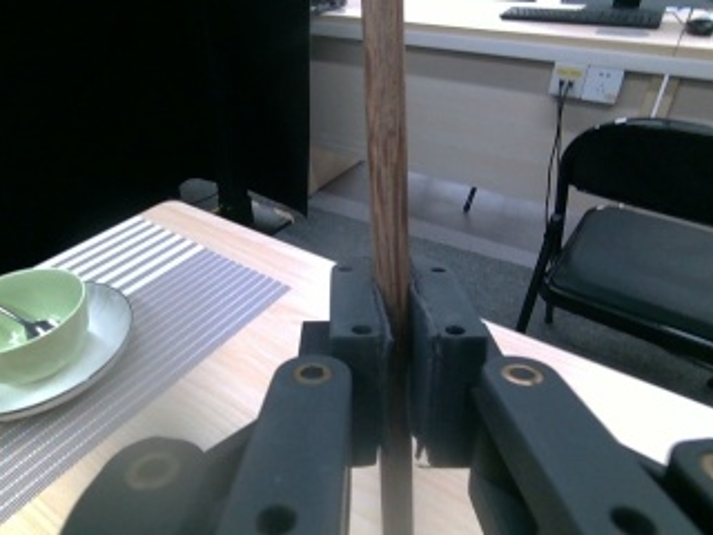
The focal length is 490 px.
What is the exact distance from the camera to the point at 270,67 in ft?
4.81

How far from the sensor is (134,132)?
5.290 ft

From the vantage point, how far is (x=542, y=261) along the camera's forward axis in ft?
3.29

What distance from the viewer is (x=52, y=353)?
41.8 cm

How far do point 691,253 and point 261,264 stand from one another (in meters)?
0.90

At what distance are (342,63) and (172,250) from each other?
4.244 ft

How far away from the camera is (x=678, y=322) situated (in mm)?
855

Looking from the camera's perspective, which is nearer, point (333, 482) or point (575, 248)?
point (333, 482)

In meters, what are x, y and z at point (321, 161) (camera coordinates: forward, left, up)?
(2.127, 0.154, 0.466)

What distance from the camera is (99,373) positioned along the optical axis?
42.4 cm

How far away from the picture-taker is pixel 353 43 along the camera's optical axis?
5.359ft

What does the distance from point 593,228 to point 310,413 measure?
3.756 ft

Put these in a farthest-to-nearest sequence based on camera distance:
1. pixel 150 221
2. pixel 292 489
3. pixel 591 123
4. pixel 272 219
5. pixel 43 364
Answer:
pixel 272 219 → pixel 591 123 → pixel 150 221 → pixel 43 364 → pixel 292 489

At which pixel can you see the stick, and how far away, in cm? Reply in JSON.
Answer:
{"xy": [386, 143], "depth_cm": 8.9}

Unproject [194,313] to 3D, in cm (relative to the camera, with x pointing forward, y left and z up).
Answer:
(52.8, 17.8, -5.0)

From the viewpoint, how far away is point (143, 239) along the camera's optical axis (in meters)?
0.65

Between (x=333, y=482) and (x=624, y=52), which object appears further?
(x=624, y=52)

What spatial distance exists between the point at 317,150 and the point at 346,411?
2082 millimetres
